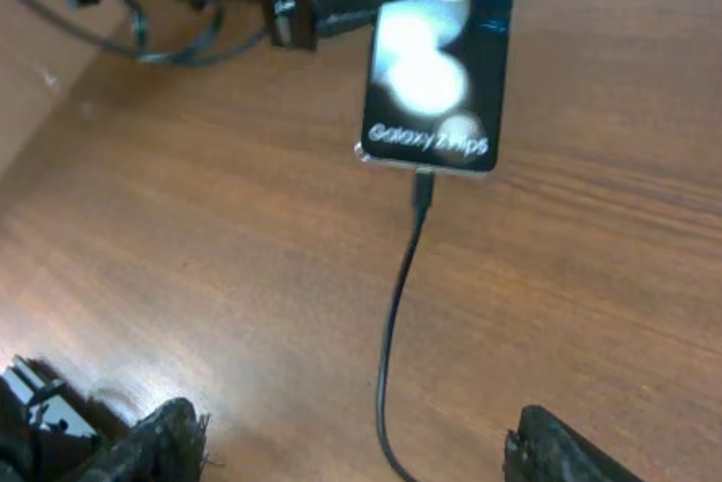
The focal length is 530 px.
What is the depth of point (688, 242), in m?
0.338
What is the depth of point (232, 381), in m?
0.440
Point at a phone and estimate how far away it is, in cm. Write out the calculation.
Position in the image: (432, 128)
Opposite edges: (372, 44), (505, 58)
Span in the image = √((505 - 372)² + (58 - 44)²) = 134 px
Physical span ≈ 7.0 cm
Depth = focal length · physical span / span in the image = 530 · 7.0 / 134 = 27.7 cm
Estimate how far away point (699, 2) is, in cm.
41.8
